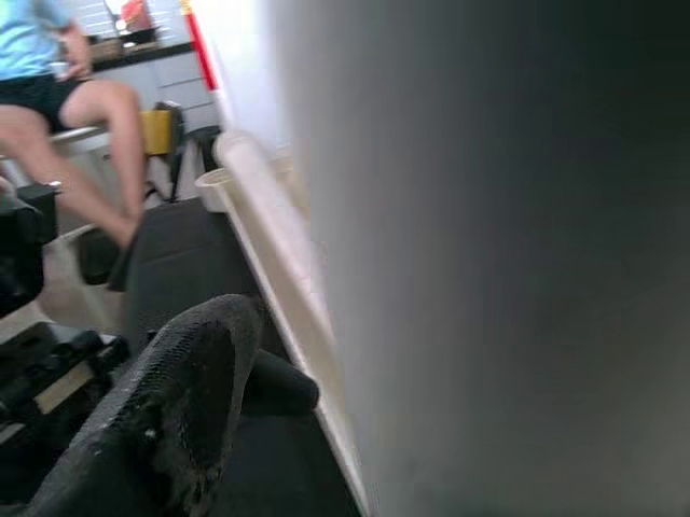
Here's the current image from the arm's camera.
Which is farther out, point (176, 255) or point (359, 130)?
Point (176, 255)
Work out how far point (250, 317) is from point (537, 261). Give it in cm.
4.9 cm
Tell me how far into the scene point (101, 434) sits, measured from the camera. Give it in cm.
5.8 cm
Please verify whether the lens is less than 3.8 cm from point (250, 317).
No
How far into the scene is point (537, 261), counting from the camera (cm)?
6.2 cm
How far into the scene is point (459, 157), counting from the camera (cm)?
6.3 cm
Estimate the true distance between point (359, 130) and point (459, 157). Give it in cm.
1.9 cm
